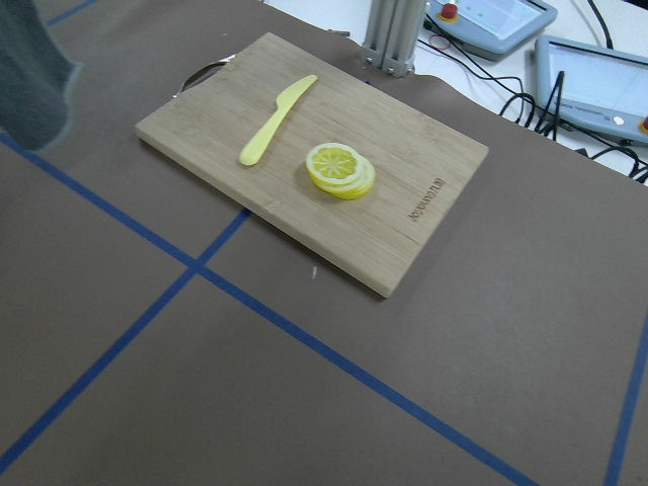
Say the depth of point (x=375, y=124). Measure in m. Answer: Depth: 0.550 metres.
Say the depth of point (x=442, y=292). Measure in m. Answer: Depth: 0.453 metres.
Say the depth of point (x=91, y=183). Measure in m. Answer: Depth: 0.479 metres.
